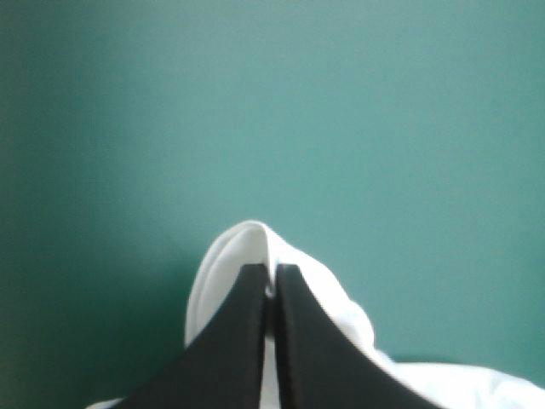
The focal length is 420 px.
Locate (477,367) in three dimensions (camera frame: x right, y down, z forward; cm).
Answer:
(10.8, 9.5, 22.0)

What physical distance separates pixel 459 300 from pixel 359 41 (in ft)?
0.508

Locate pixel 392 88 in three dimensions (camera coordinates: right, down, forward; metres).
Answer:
(0.072, -0.056, 0.247)

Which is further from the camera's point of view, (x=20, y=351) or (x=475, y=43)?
(x=475, y=43)

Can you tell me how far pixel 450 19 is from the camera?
0.271m

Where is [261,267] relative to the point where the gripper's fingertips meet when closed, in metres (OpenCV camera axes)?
(-0.004, -0.009, -0.007)

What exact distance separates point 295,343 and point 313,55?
19.1cm

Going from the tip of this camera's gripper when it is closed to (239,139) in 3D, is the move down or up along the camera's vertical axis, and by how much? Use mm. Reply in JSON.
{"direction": "up", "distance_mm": 54}

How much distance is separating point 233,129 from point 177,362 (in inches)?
6.06

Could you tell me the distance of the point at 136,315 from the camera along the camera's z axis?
181mm

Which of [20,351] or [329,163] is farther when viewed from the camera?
[329,163]

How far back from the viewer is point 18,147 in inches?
7.26

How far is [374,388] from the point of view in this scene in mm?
63

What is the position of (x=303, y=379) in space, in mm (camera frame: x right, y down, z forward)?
(5, 30, 65)

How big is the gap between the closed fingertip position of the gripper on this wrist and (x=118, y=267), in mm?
92

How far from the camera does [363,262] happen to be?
0.707ft

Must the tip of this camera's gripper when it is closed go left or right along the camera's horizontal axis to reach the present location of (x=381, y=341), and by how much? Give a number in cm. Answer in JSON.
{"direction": "right", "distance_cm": 5.4}

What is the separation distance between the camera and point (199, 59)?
21.8 cm

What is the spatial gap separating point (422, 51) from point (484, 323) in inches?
6.29

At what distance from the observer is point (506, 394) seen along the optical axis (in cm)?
22.2

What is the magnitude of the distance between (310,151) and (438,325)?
111 mm

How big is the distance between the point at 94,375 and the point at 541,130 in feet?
0.932

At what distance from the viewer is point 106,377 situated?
172mm

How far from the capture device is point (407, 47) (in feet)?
0.843
